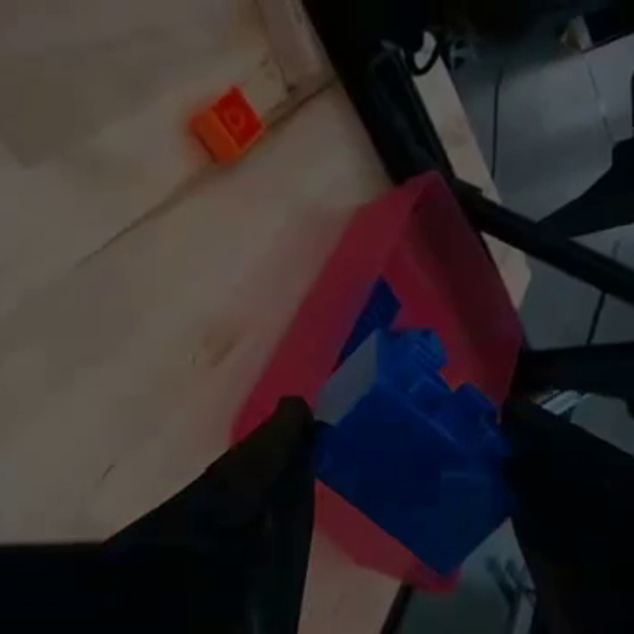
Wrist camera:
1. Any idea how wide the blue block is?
Somewhere near 3.8 cm.
